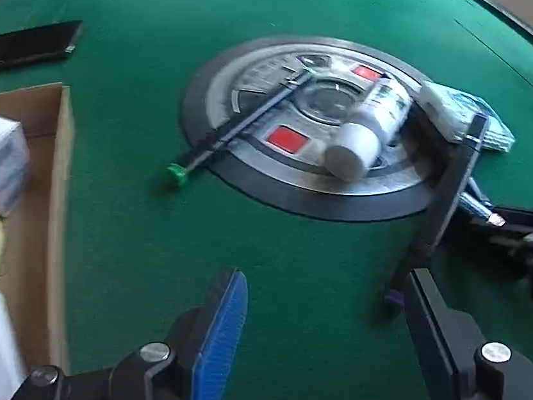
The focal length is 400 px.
How wide does the bottle near (377, 119) measure (inches)? Number only.
=> 1.1
the bottle near (377, 119) vs the cardboard box near (24, 281), which is further away
=> bottle
What distance is there between the cardboard box near (24, 281) and the black phone near (52, 41) (inches)? Number only.
=> 10.2
